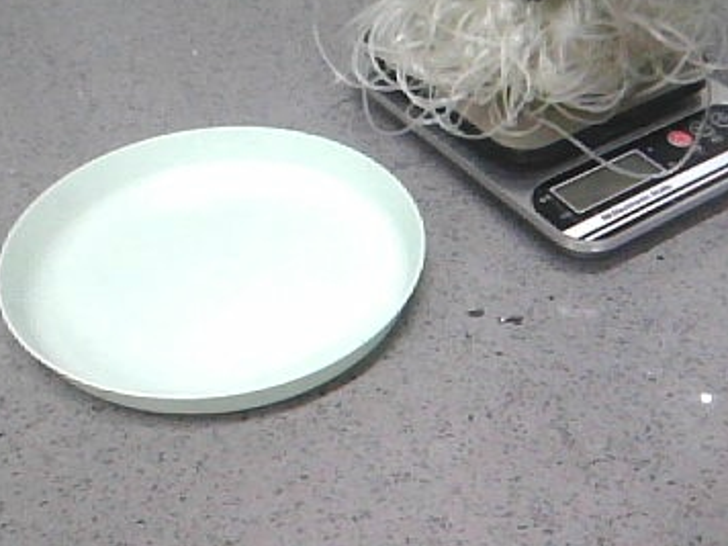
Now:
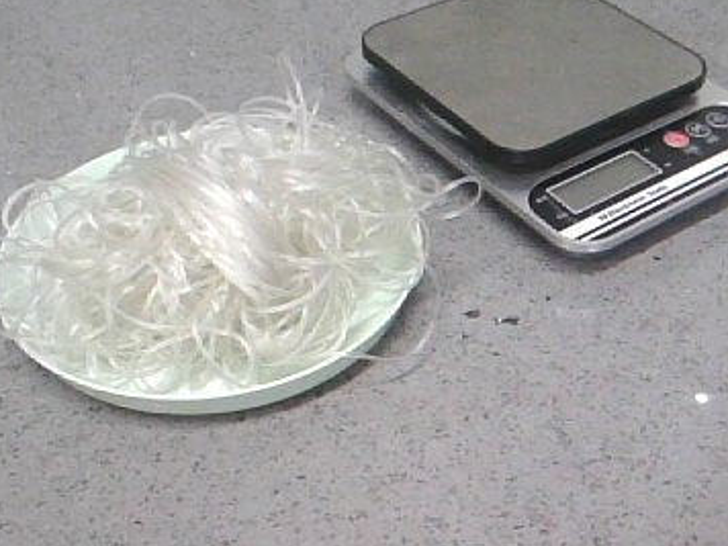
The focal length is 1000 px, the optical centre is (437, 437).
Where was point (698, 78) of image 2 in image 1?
[702, 77]
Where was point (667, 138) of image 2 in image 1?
[671, 137]
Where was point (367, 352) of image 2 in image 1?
[369, 352]
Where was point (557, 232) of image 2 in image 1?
[560, 231]
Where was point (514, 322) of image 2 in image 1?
[517, 321]
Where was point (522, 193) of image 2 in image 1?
[525, 192]
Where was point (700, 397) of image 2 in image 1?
[704, 397]
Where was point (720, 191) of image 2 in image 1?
[725, 190]
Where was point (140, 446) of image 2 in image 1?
[142, 446]
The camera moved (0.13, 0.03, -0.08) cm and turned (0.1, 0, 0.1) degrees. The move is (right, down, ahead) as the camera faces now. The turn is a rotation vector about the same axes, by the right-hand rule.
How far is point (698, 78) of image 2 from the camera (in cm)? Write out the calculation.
Match in image 1: (702, 77)
Lens distortion: small
Corrected for the turn = (702, 77) rotated by (-0.1, 0, -0.1) degrees = (701, 79)
Disparity in x = 701 - 698 = 3 px, too small to triangulate
Estimated depth ≈ 50.3 cm
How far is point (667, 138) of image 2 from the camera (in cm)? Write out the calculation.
Match in image 1: (671, 137)
Lens distortion: small
Corrected for the turn = (671, 137) rotated by (-0.1, 0, -0.1) degrees = (670, 138)
Disparity in x = 670 - 667 = 3 px, too small to triangulate
Estimated depth ≈ 49.0 cm
